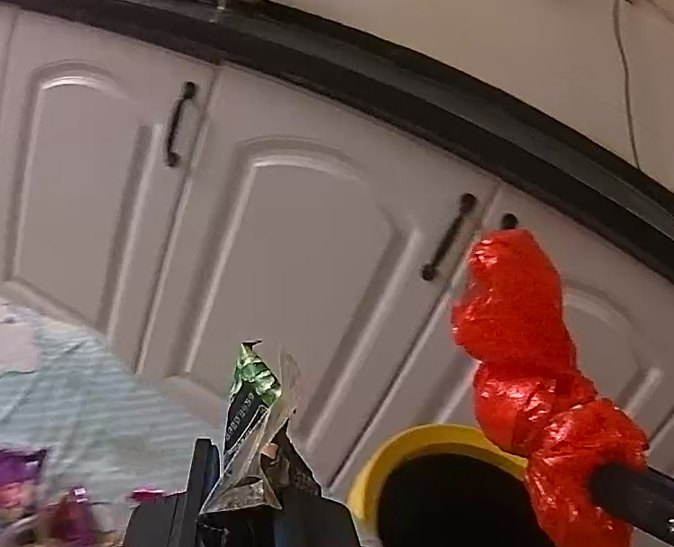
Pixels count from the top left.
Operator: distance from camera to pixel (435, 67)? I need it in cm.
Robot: 114.9 centimeters
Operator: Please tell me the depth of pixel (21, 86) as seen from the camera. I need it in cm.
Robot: 79.1 centimeters
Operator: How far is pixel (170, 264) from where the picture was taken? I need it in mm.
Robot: 834 millimeters
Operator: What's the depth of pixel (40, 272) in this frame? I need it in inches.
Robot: 36.3 inches
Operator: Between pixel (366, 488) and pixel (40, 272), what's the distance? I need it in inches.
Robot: 31.3 inches
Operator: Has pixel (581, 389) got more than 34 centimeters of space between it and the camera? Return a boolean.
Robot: false
